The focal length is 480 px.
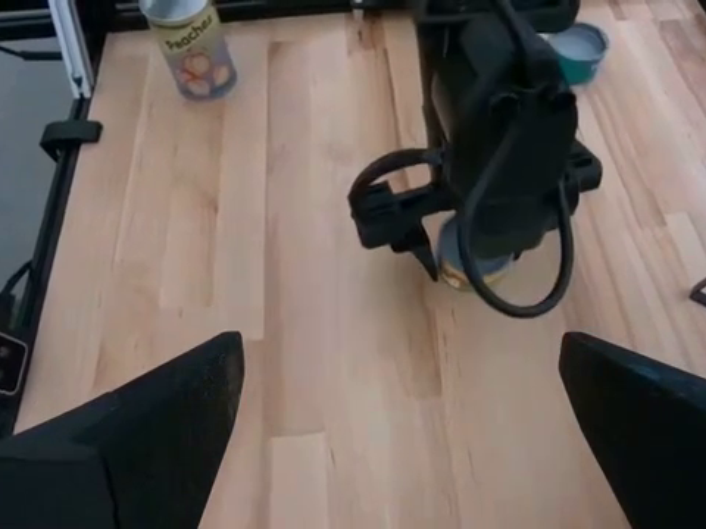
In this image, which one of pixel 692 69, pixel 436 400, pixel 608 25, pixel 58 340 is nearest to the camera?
pixel 436 400

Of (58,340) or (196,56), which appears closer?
(58,340)

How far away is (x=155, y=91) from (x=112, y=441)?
564 millimetres

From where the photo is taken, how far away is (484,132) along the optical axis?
22.7cm

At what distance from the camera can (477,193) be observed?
0.247 meters

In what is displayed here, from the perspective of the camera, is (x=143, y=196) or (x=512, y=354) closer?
(x=512, y=354)

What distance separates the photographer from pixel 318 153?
19.31 inches

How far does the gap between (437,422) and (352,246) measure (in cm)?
17.0

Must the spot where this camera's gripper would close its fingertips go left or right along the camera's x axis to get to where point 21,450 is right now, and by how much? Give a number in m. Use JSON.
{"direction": "left", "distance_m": 0.053}

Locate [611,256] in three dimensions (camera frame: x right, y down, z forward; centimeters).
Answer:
(23.1, -0.7, 42.0)

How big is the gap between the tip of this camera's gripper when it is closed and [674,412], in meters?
0.052

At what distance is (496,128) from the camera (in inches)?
8.88

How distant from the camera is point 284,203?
46.4 centimetres

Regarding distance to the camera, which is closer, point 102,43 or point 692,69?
point 692,69

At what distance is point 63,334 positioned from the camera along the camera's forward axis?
41.3 centimetres

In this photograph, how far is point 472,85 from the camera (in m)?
0.224

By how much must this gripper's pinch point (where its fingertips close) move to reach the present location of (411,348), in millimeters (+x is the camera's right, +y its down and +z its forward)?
(34, 50, 282)

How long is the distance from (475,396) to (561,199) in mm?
174

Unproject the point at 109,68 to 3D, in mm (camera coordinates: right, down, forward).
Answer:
(-285, -230, 568)

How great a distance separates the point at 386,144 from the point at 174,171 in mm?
216

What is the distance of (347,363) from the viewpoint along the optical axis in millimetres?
388

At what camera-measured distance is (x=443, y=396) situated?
0.372m

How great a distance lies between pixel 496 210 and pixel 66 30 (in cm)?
51.9

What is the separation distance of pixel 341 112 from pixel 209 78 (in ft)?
0.472

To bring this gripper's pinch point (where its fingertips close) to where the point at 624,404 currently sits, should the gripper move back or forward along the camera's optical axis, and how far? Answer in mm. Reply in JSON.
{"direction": "back", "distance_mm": 25}

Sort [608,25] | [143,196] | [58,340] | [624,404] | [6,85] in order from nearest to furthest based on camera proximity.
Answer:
[624,404]
[58,340]
[143,196]
[608,25]
[6,85]

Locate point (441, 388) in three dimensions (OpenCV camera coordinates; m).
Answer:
(0.070, 0.098, 0.374)
